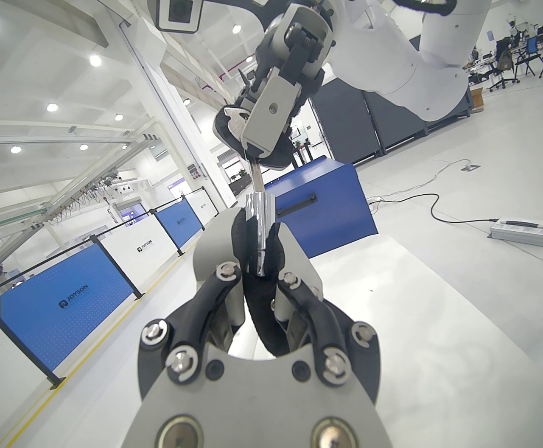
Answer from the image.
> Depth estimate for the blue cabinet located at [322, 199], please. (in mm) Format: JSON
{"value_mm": 638}
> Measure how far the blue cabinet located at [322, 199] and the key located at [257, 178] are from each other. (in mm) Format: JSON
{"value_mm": 539}
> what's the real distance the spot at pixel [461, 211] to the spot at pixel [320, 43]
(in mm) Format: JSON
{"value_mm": 1882}
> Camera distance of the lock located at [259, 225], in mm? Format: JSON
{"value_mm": 119}
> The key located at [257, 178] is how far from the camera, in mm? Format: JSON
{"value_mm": 140}
